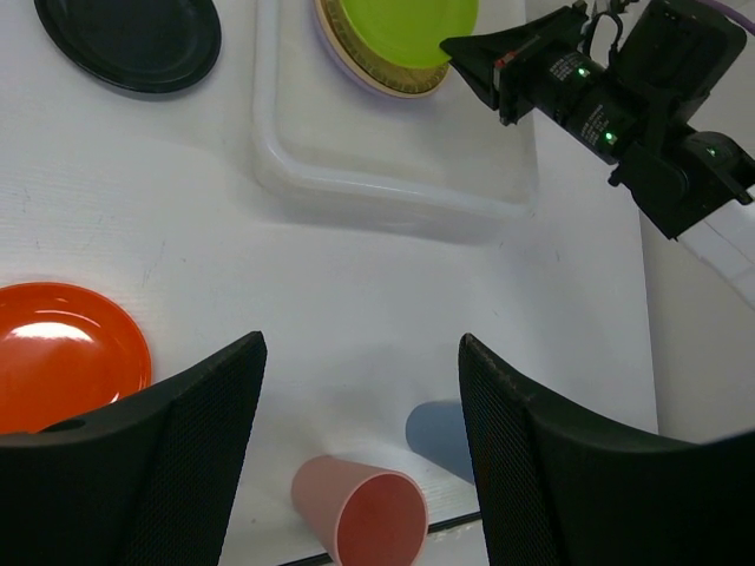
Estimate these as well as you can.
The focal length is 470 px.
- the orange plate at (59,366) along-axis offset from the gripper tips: 0.10 m
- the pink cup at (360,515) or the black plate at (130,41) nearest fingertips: The pink cup
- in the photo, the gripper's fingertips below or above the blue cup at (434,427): Above
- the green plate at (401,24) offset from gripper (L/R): Right 0.03 m
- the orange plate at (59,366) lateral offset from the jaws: Left 0.25 m
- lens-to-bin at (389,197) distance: 0.41 m
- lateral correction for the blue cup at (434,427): Right
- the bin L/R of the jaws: Right
